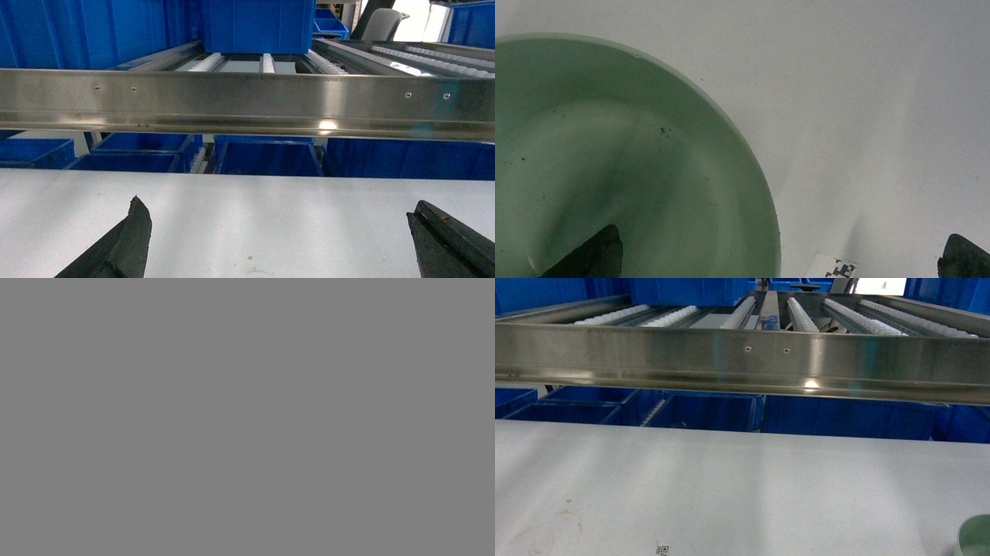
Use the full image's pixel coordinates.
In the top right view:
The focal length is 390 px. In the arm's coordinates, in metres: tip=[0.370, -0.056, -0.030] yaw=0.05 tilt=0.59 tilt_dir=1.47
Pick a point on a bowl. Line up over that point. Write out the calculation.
Bowl: at (577, 203)
Spot straight below the gripper: (773, 232)
Offset right in the picture ≈ -0.068 m
Offset up in the picture ≈ 0.005 m
Picture right, in the arm's axes = (cos(yaw), sin(yaw)) = (cos(0.05), sin(0.05)) = (0.999, 0.050)
Picture up, in the arm's axes = (-sin(yaw), cos(yaw)) = (-0.050, 0.999)
Move = offset right × picture right + offset up × picture up = -0.068 × (0.999, 0.050) + 0.005 × (-0.050, 0.999) = (-0.068, 0.002) m
Goal = tip + move = (0.370, -0.056) + (-0.068, 0.002) = (0.302, -0.054) m
Length of the move = √((-0.068)² + 0.002²) = 0.068 m
Lined up already (within 0.02 m)? 0.068 ≥ 0.02, so no
